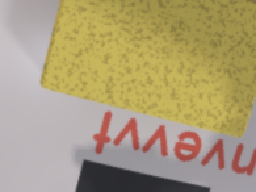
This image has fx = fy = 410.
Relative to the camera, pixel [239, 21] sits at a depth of 0.188 m.
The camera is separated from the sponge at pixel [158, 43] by 0.186 m.
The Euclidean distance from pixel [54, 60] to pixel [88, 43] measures 0.017 m.
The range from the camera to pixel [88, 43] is 0.183 m.
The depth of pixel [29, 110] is 0.214 m.
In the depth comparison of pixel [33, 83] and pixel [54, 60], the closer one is pixel [54, 60].
